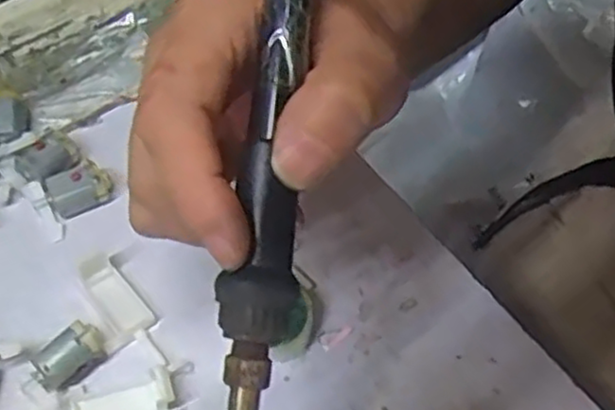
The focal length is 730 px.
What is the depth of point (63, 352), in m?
0.29
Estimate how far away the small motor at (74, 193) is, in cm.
34.4
